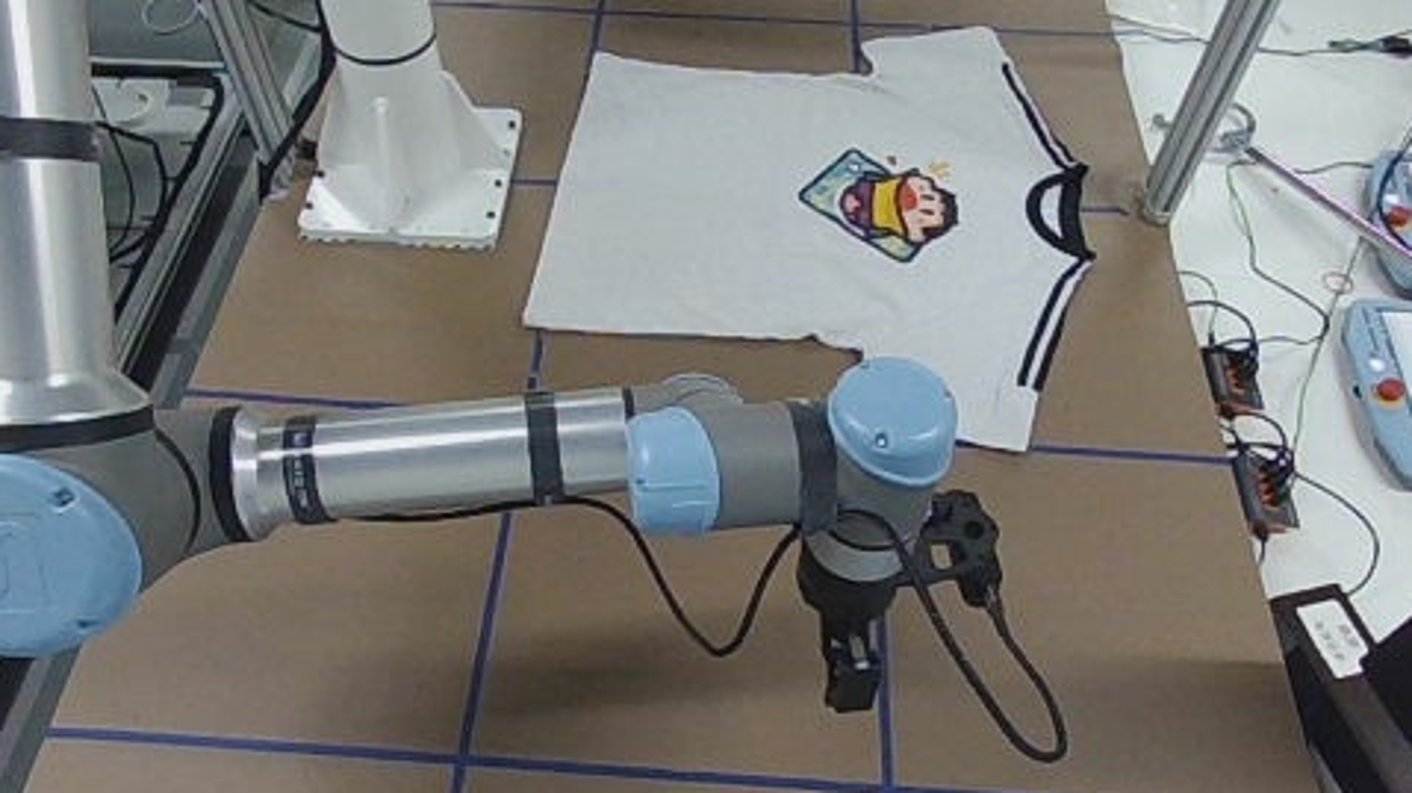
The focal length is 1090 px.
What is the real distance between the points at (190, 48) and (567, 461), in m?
0.875
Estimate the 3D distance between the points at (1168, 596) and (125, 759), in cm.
104.4
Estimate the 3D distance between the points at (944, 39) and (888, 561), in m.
1.226
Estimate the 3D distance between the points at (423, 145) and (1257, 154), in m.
1.268
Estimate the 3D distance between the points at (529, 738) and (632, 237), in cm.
68.2
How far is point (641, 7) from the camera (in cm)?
172.8
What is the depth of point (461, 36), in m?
1.686
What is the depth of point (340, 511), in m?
0.749
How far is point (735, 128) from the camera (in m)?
1.555
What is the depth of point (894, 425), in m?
0.624
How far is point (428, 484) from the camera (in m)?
0.743
